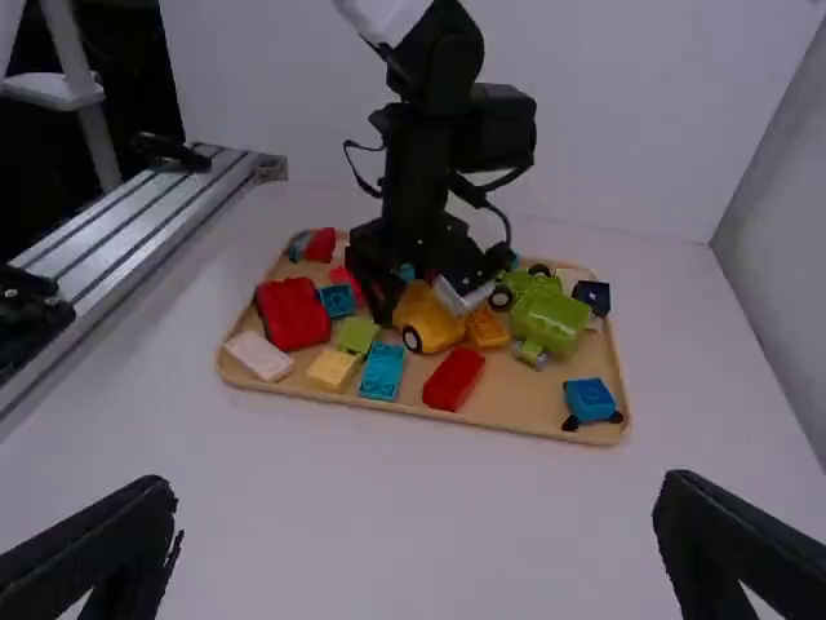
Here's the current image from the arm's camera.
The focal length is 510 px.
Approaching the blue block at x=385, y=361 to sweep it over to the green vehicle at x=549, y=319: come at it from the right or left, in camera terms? left
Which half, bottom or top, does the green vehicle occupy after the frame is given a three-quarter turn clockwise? top
